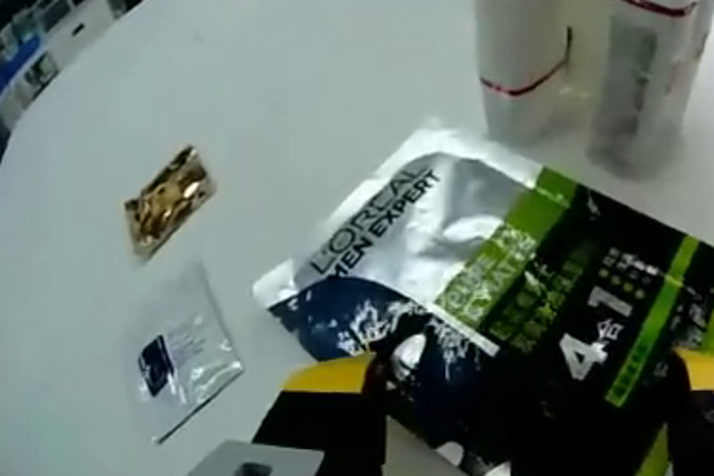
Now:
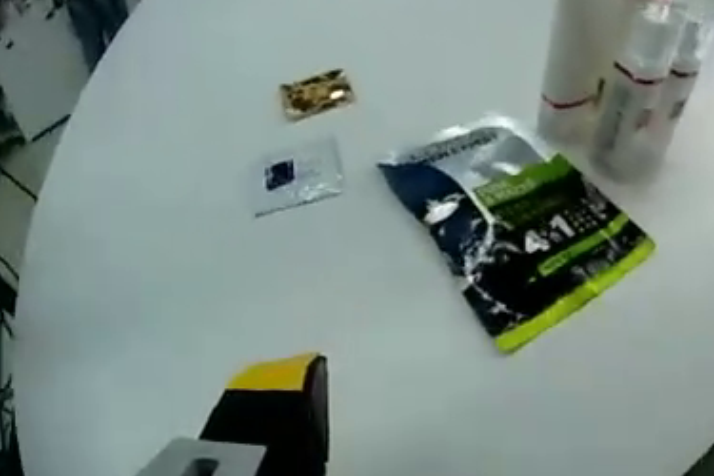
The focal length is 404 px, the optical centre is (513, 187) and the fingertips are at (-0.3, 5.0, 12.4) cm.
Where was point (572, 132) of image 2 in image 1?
[551, 121]
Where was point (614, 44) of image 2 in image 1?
out of view
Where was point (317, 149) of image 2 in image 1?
[186, 296]
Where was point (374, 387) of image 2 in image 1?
out of view
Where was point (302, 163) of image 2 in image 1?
[175, 333]
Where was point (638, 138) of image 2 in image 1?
[665, 106]
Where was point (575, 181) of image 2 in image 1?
[590, 207]
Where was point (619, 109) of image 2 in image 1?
[638, 70]
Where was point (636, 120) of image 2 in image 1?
[666, 81]
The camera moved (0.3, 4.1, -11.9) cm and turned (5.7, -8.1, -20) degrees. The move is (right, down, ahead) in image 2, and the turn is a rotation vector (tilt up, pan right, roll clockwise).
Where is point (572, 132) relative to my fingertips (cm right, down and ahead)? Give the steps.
In image 1: (551, 121)
Lens distortion: small
Without the rotation = (551, 121) rotated by (-5.7, 8.1, 20) degrees = (622, 187)
Parallax in y = 187 − 132 = 55 px
Pixels from centre = 187 − 187 = 0 px
Depth = (focal length × move down − pixels from centre × move ahead) ÷ parallax = (404 × 4.1 − 0 × (-11.9)) ÷ 55 = (1656.4 − 0) ÷ 55 = 1656.4 ÷ 55 = 30.1 cm
Right of the camera = (x − centre x) × depth ÷ focal length = (572 − 513) × 30.1 ÷ 404 = 4.4 cm
Down from the camera = (y − centre y) × depth ÷ focal length = (132 − 187) × 30.1 ÷ 404 = -4.1 cm
From the fingertips = (right, down, depth) − fingertips = (4.4, -4.1, 30.1) − (-0.3, 5.0, 12.4) = (4.7, -9.1, 17.7) cm
Between the fingers? no
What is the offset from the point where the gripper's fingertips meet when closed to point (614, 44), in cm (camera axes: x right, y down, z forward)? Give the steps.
In image 1: out of view, so can't triangulate
Depth by eye ≈ 26.2 cm
Right of the camera ≈ 6.9 cm
Down from the camera ≈ -9.9 cm
From the fingertips = (right, down, depth) − fingertips = (6.9, -9.9, 26.2) − (-0.3, 5.0, 12.4) = (7.2, -14.9, 13.8) cm
Between the fingers? no
